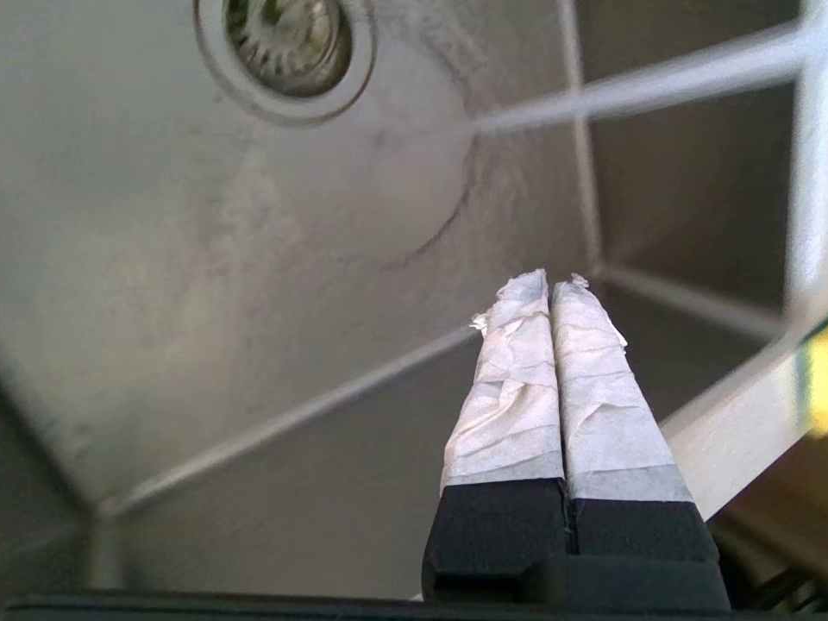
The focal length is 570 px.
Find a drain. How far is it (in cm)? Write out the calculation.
Pixel: (286, 48)
Edges: (205, 61), (373, 61)
Apparent size = 373 − 205 = 168 px
Real size ≈ 11.3 cm
Depth = focal length × real size / apparent size = 570 × 11.3 / 168 = 38.3 cm
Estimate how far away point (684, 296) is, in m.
0.50
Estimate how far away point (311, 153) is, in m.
0.41
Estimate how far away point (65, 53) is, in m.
0.32
